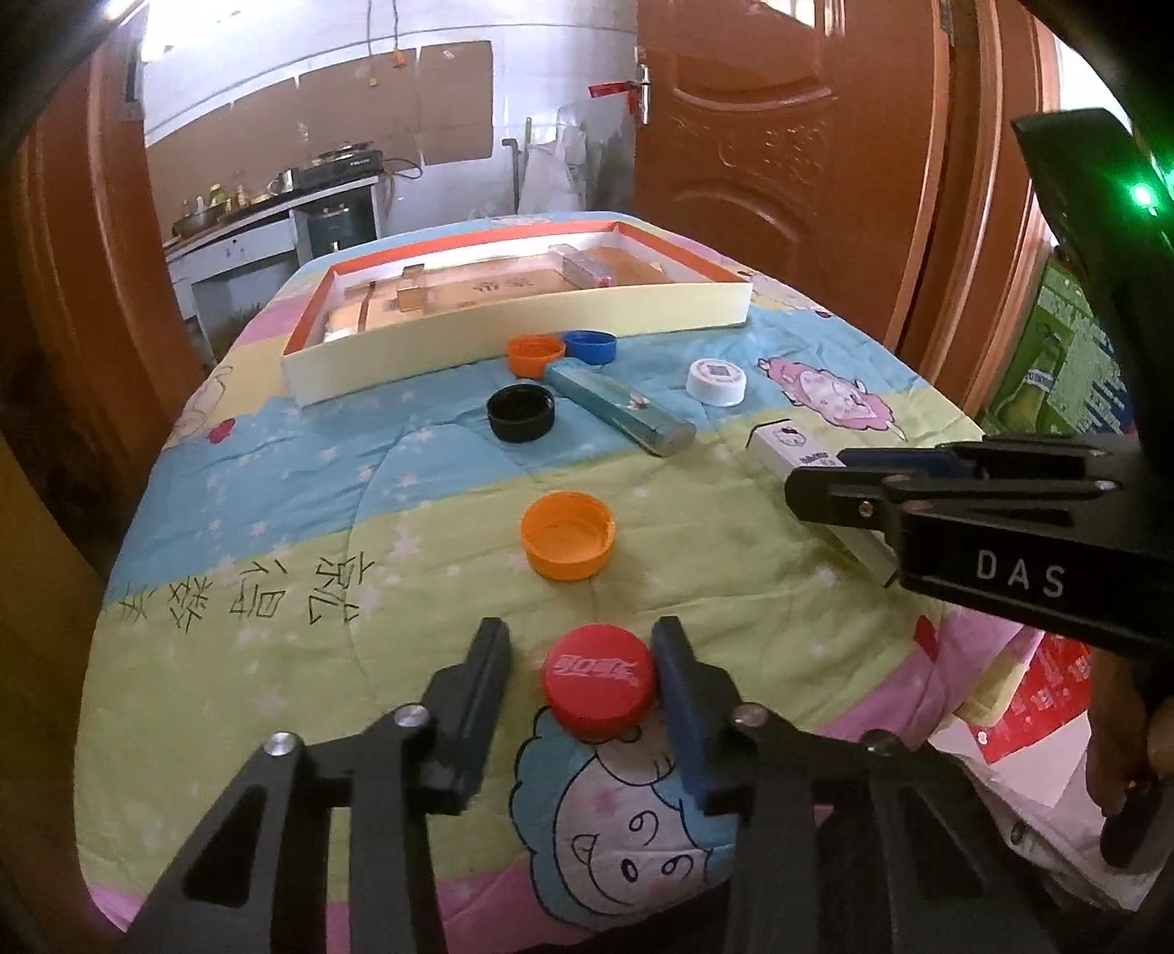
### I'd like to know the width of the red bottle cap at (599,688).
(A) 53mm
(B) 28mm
(B)

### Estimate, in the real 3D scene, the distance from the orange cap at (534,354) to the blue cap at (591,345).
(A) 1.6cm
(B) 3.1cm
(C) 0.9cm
(B)

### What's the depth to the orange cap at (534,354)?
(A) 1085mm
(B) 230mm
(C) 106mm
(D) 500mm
(B)

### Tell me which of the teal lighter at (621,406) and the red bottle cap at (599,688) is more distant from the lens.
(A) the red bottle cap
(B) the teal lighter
(B)

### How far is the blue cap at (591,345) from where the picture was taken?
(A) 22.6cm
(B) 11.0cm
(A)

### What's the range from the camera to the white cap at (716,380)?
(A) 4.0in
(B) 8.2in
(B)

